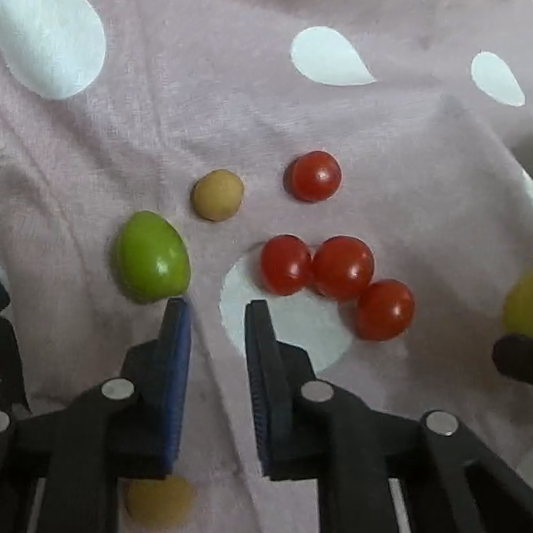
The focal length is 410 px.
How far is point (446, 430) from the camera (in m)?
0.061
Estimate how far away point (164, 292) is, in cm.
17.7
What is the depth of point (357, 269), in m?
0.181
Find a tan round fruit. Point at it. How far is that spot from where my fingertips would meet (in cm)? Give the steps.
Where the fingertips would meet: pixel (220, 316), depth ≈ 13.1 cm
Tan round fruit: pixel (218, 193), depth ≈ 20.8 cm
Ahead = object depth - fingertip depth = 20.8 - 13.1 = 7.7 cm
Right of the fingertips ≈ -0.1 cm
Down from the fingertips ≈ -4.3 cm
Total distance = √(ahead² + right² + down²) = √(7.7² + (-0.1)² + (-4.3)²) = 8.8 cm
